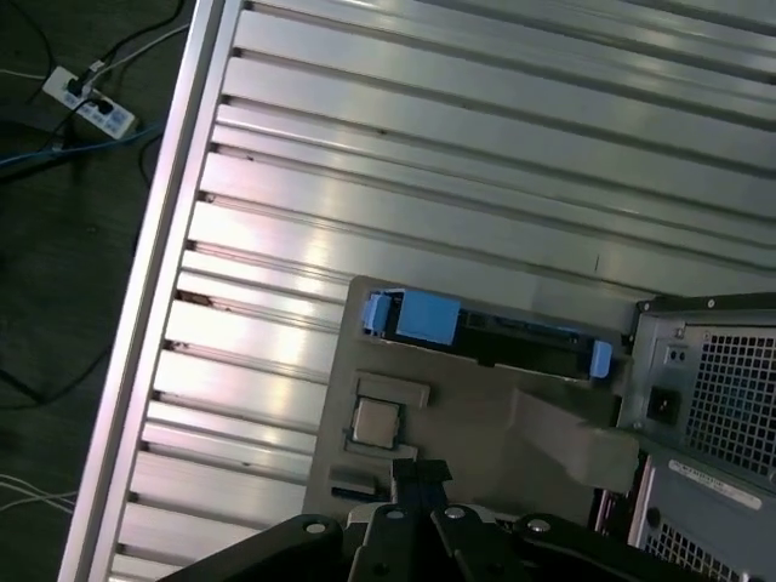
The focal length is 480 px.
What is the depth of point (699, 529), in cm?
26.5
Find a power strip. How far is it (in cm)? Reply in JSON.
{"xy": [85, 100], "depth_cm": 117.6}
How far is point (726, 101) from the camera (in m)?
0.393
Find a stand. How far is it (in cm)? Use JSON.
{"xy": [485, 414], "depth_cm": 37.0}
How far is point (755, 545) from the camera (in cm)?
22.9
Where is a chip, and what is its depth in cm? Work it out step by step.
Location: (374, 422)
Edges: (354, 418), (398, 428)
Span in pixels = sqrt((398 - 354)^2 + (428 - 418)^2) = 45 px
True span ≈ 3.3 cm
Distance = focal length * true span / span in pixels = 480 * 3.3 / 45 = 35.2 cm
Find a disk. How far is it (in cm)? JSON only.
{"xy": [424, 318], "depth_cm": 21.9}
